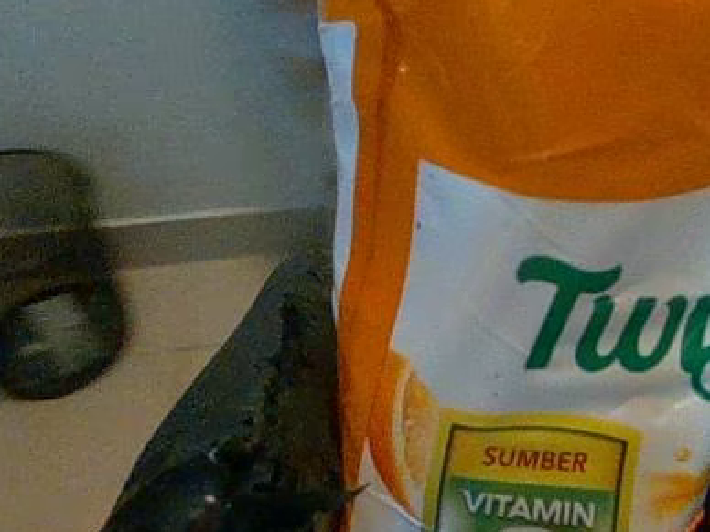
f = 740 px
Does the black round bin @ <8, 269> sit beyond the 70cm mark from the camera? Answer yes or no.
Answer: Yes.
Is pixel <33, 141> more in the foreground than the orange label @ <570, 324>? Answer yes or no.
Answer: No.
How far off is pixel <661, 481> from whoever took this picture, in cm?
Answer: 6.1
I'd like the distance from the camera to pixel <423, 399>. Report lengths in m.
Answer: 0.062
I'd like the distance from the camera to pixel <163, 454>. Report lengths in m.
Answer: 0.063
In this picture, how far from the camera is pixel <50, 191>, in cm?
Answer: 98.9
